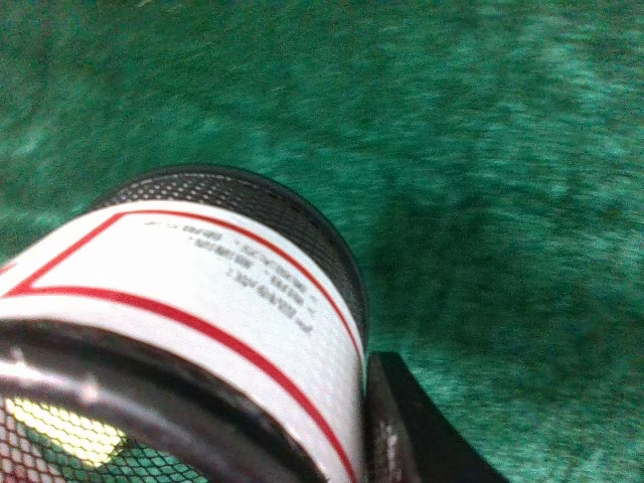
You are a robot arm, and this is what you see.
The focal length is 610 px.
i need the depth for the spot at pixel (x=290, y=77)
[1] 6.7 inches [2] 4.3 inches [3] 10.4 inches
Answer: 3
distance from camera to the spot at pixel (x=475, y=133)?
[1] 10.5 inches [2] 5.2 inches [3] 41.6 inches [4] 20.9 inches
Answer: 1
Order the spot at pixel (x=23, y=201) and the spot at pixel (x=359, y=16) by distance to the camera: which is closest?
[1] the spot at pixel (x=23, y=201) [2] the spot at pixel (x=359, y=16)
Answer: 2
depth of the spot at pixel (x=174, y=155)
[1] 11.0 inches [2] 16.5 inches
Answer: 1
